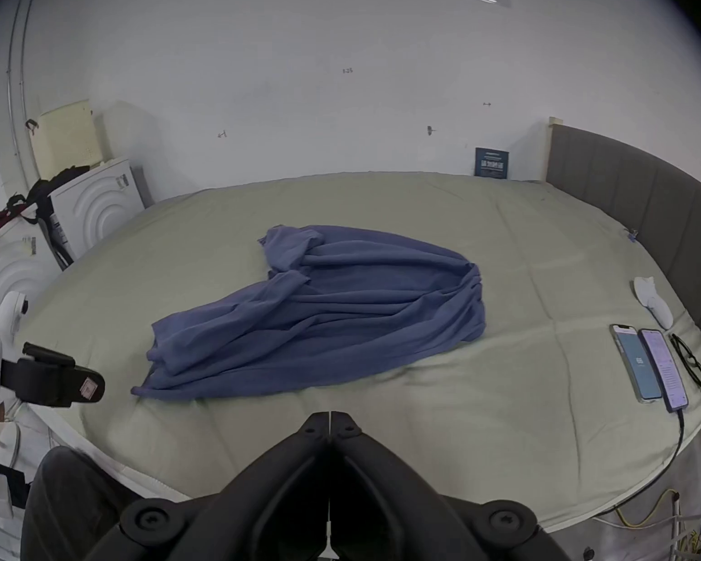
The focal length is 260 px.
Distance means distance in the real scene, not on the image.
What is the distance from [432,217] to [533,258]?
24.1 cm

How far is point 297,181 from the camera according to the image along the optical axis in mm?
964

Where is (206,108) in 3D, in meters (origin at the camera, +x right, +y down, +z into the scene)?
(-0.692, -0.888, 0.981)

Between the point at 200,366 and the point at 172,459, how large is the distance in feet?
0.364

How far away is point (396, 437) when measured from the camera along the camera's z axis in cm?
19.9

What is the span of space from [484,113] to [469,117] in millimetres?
78

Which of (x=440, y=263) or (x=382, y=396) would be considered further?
(x=440, y=263)

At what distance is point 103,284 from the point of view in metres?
0.454

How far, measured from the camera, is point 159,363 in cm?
24.7

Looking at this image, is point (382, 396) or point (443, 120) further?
point (443, 120)

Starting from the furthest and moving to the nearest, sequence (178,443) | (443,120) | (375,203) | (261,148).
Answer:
(261,148) → (443,120) → (375,203) → (178,443)

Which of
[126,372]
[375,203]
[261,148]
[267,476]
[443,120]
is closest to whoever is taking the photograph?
[267,476]

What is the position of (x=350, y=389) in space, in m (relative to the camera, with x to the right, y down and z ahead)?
(0.001, 0.108, 0.242)

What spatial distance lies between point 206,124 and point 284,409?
139.8cm

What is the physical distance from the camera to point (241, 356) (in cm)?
26.0

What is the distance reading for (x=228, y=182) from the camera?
1.212m

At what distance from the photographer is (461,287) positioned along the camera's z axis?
1.043 ft

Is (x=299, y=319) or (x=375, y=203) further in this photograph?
(x=375, y=203)

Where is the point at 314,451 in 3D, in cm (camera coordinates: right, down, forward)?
(-1.1, 5.8, 7.4)

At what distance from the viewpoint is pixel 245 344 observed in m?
0.270

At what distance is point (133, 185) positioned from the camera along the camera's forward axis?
41.83 inches

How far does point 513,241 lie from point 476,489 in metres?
0.468

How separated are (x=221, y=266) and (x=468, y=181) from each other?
2.876ft
